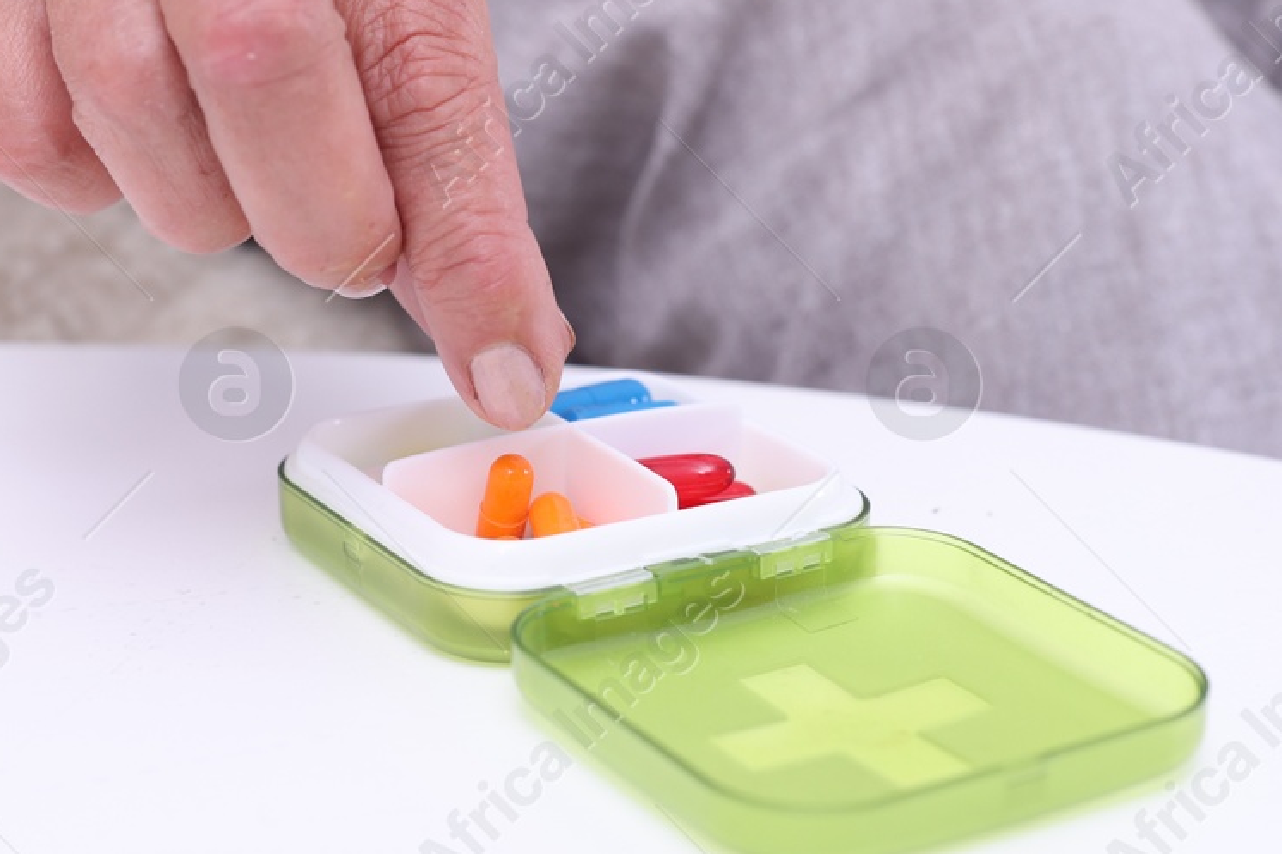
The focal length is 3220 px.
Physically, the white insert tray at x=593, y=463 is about 75 millimetres in length.
